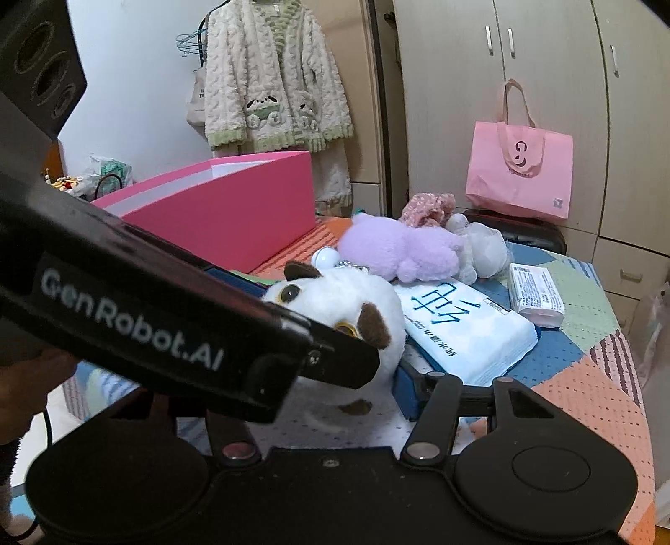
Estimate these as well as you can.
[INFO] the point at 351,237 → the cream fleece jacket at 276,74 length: 0.919 meters
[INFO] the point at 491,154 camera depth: 0.738 meters
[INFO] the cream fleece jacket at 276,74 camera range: 0.842 meters
